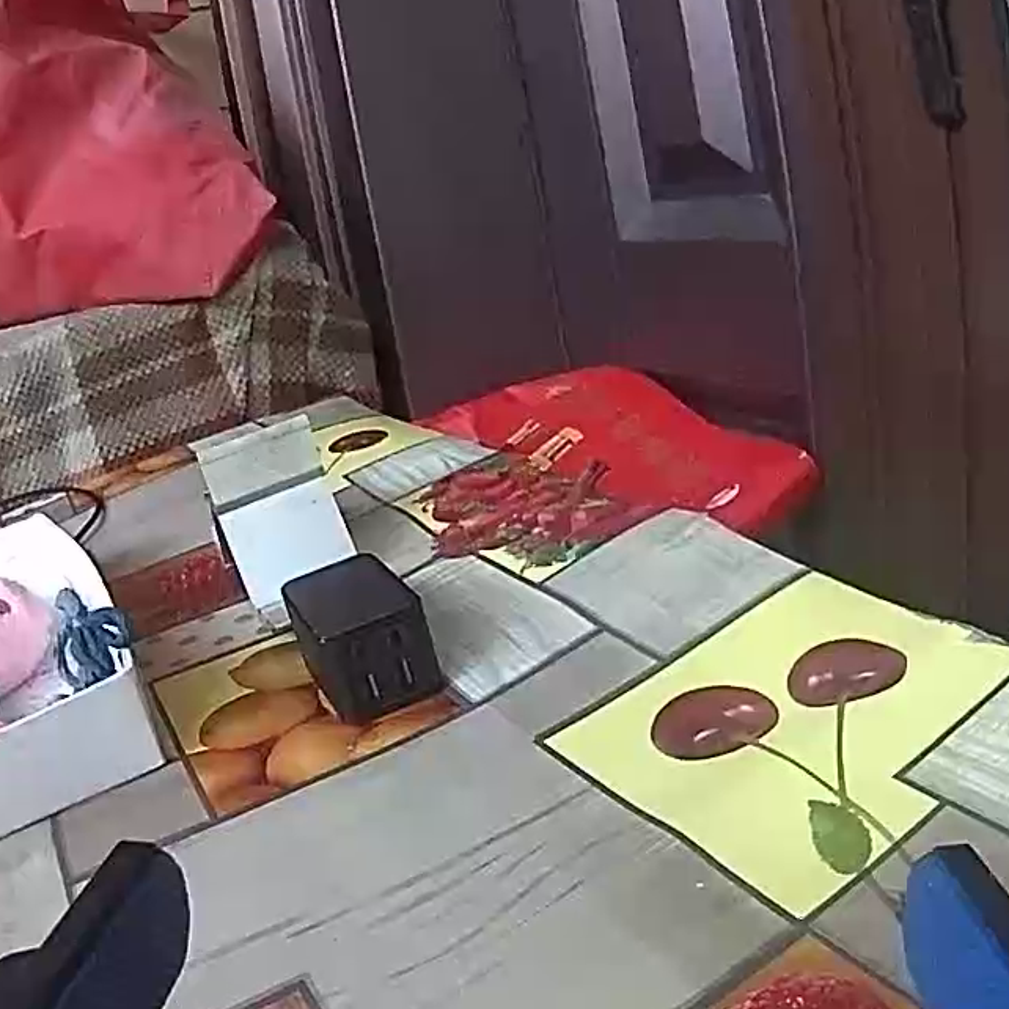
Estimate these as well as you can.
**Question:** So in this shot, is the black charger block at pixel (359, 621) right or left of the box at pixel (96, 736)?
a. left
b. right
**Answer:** b

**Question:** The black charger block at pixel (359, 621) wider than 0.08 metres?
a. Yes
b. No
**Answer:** b

